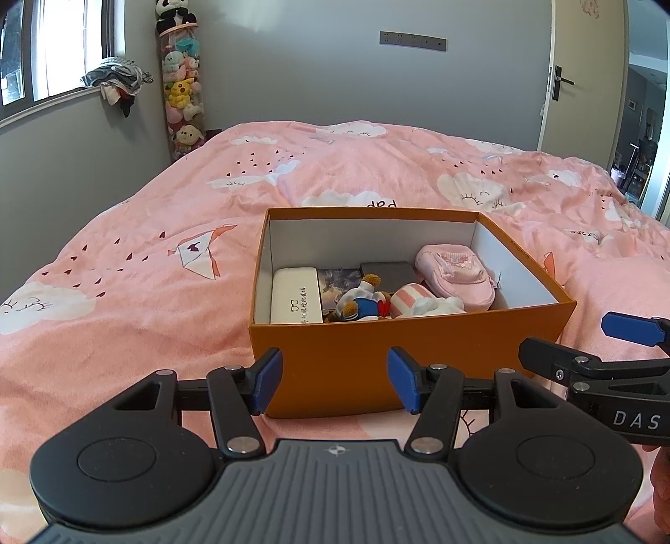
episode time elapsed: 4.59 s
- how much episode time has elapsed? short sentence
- 4.59 s of the episode has elapsed.
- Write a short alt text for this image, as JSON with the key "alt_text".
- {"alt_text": "Gripper in front of an open box of small items on a bed in a grey-walled room"}
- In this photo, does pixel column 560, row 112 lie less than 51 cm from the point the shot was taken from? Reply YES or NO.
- NO
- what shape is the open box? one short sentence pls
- It's rectangular.
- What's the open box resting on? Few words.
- the pink bedding
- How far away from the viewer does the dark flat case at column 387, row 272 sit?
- Approximately 38.9 cm.
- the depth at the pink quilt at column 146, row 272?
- 33.6 cm from the camera.
